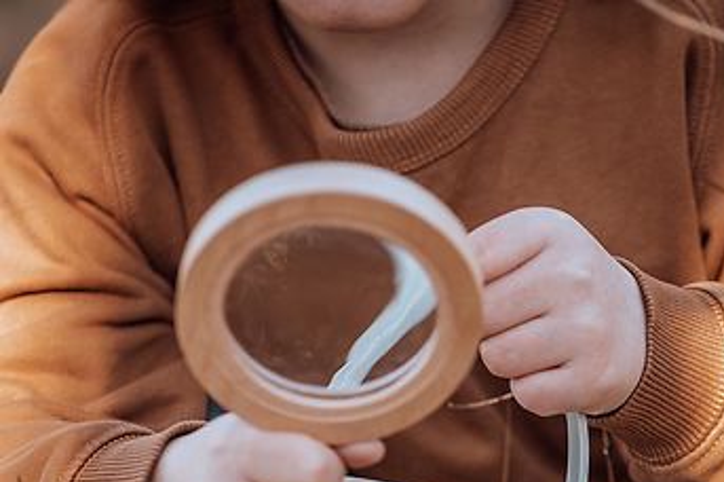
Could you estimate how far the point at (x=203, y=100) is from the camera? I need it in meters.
1.153 m
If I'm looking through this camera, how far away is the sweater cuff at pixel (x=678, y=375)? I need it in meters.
1.001 m
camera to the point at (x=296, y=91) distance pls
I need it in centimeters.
113.8 cm
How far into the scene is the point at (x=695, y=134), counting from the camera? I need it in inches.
44.9 in
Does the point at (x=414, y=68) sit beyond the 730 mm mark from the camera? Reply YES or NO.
YES
